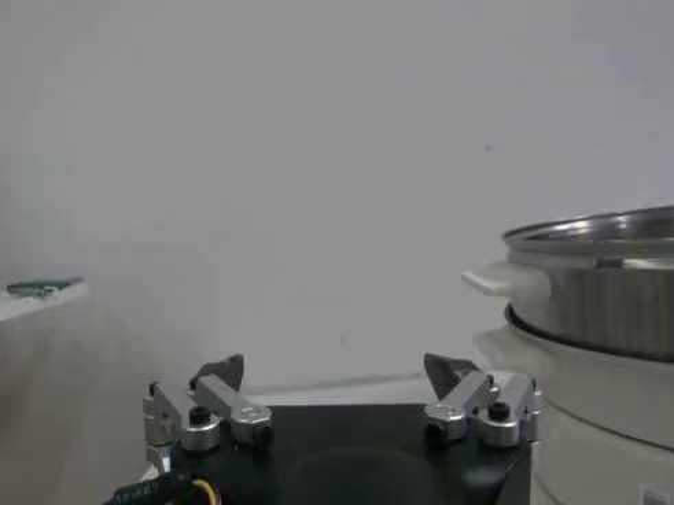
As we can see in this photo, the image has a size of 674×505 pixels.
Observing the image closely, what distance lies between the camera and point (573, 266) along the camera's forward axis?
0.317 m

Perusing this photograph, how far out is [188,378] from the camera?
70.4cm

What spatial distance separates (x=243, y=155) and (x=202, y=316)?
0.840ft

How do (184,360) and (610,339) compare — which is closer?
(610,339)

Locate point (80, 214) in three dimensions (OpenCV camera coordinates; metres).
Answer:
(-0.409, -0.060, 0.694)

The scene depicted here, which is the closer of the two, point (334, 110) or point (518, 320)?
point (518, 320)

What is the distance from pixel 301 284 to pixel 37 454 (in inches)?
21.37

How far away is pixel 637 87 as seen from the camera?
2.094 feet

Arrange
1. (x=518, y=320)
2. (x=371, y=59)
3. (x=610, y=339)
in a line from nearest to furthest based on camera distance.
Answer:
(x=610, y=339), (x=518, y=320), (x=371, y=59)

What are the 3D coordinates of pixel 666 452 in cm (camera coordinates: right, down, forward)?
(20.2, 12.2, 28.5)

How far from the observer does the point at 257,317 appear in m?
0.691

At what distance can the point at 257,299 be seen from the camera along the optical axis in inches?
27.12

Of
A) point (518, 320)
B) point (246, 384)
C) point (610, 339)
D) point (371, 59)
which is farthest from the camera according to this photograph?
point (246, 384)

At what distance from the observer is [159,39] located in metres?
0.667

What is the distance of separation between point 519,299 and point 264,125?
18.11 inches

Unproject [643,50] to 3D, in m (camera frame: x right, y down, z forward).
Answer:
(0.415, -0.275, 0.634)

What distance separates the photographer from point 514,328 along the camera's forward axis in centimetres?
37.9

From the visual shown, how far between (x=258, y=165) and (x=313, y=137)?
0.300 feet

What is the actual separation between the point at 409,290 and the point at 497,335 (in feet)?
0.916

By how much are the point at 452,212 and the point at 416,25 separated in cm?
26.9

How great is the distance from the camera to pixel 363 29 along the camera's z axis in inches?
25.59

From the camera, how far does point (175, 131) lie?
0.676 metres
